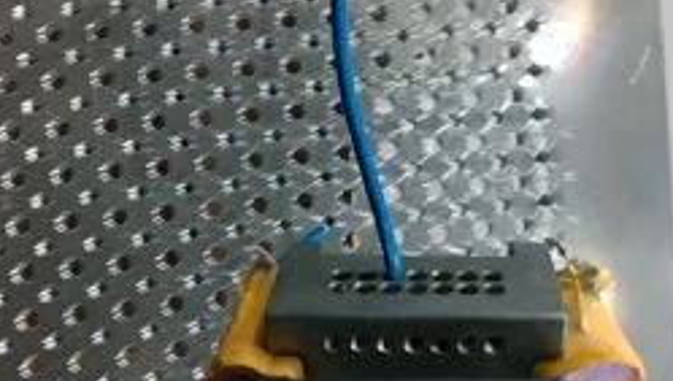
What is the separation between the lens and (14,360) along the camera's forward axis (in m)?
0.36

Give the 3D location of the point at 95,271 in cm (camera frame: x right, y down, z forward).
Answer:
(-10.3, 3.5, 36.0)

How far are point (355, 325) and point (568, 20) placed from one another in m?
0.29

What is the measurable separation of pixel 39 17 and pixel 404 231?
0.18 metres

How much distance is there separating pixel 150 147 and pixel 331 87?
0.08 metres

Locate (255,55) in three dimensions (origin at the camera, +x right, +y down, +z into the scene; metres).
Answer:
(-0.035, -0.059, 0.367)

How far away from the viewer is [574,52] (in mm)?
370

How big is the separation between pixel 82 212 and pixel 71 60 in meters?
0.07

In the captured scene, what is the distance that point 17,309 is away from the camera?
1.175 feet

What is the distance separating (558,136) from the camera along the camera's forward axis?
1.207 ft

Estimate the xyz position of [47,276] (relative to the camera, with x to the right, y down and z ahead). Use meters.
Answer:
(-0.123, 0.038, 0.359)

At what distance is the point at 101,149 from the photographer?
0.36 meters

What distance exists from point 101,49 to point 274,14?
2.97 inches

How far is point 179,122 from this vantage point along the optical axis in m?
0.36

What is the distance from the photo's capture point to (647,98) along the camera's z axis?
0.37 meters

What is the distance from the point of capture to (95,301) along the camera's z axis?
359 millimetres

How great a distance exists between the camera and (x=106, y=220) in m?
0.36

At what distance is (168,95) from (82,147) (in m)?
0.04
